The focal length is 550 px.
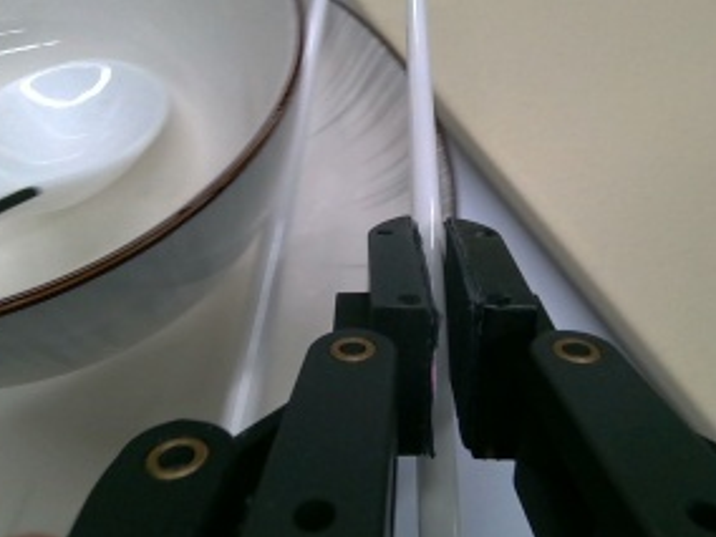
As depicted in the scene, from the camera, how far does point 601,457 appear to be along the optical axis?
5.4 centimetres

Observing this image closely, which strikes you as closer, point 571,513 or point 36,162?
point 571,513

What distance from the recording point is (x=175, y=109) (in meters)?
0.172

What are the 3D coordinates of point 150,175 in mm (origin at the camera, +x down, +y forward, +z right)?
(-27, 162, -61)

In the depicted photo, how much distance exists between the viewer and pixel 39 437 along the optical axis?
0.128m

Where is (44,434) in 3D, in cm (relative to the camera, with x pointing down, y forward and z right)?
(3.8, 12.8, -7.2)

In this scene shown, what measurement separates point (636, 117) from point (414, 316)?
16.4 cm

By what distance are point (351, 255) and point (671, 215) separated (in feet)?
0.360

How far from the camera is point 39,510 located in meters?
0.122

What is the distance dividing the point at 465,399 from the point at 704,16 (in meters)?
0.238

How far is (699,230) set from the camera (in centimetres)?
17.7

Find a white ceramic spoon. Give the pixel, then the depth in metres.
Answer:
[31,132], 0.162 metres

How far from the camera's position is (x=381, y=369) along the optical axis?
0.227 feet

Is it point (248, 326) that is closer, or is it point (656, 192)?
point (248, 326)

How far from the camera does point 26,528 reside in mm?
120

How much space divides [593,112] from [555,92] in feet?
0.051

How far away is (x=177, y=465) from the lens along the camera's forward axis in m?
0.061

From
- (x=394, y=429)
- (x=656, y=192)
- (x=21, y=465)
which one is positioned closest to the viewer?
(x=394, y=429)
